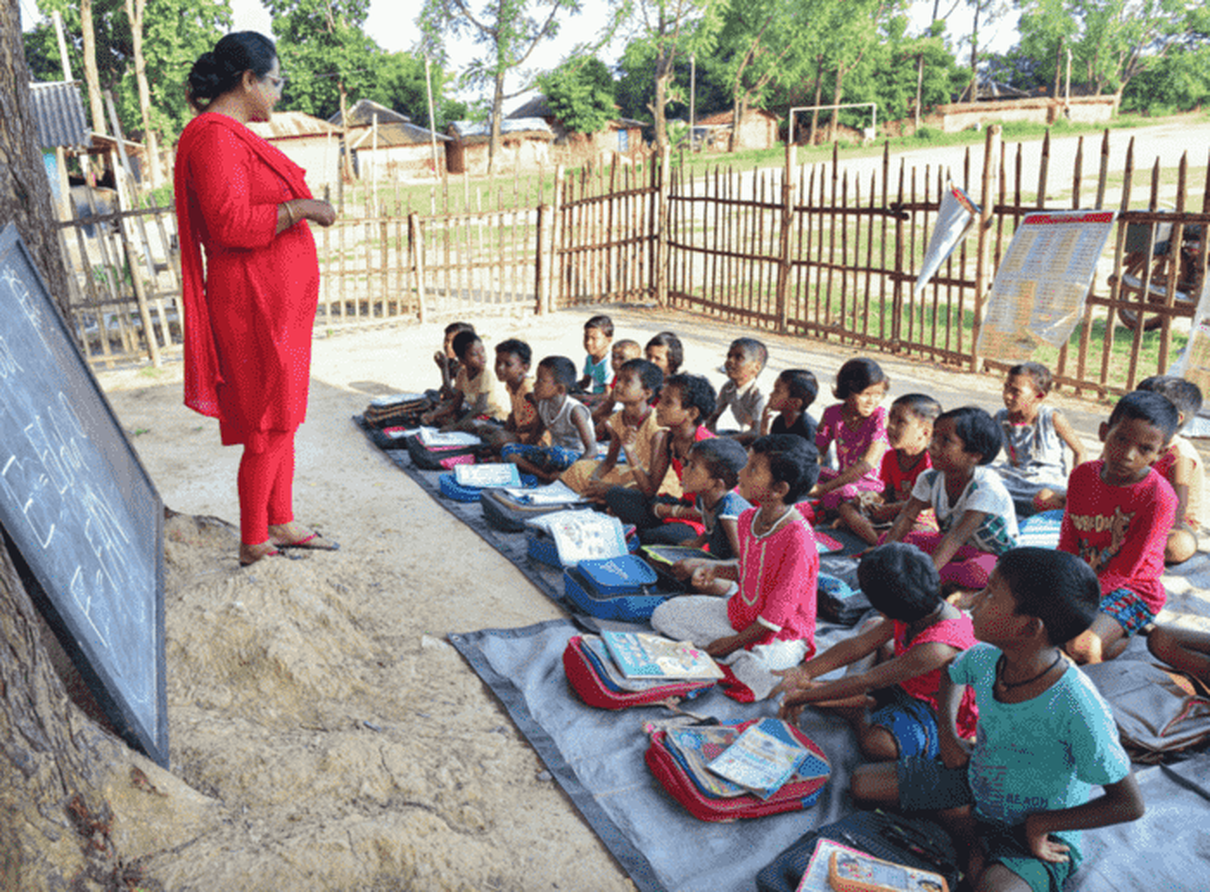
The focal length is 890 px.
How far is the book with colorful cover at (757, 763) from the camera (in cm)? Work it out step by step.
Edge pixels: (727, 780), (787, 725)
True size ≈ 23.1 cm
Size in the image = √((787 - 727)² + (780 - 725)²) = 81 px
Distance = focal length × true size / size in the image = 890 × 23.1 / 81 = 253.8 cm
